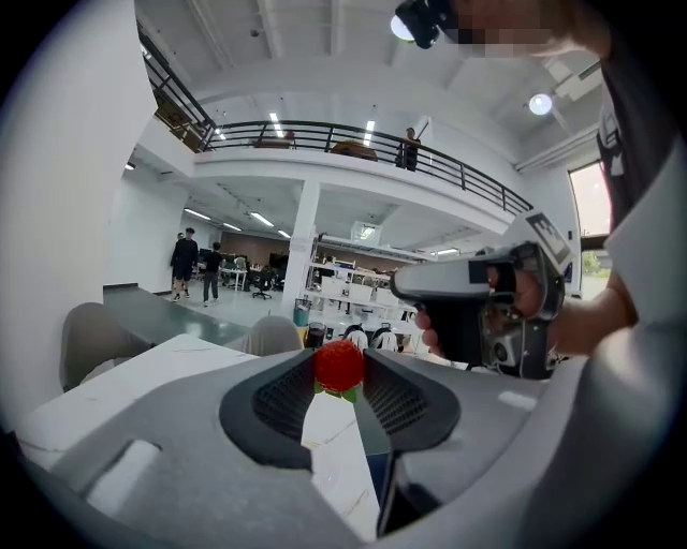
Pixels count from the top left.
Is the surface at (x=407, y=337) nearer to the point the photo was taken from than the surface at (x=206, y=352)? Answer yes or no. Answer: No.
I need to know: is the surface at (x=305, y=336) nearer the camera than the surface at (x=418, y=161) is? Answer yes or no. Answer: Yes.
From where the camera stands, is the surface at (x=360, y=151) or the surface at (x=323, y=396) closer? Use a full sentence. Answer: Of the surface at (x=360, y=151) and the surface at (x=323, y=396), the one in front from the camera's view is the surface at (x=323, y=396).
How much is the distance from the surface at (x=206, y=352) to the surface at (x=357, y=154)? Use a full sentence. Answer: The distance of the surface at (x=206, y=352) from the surface at (x=357, y=154) is about 10.5 ft.
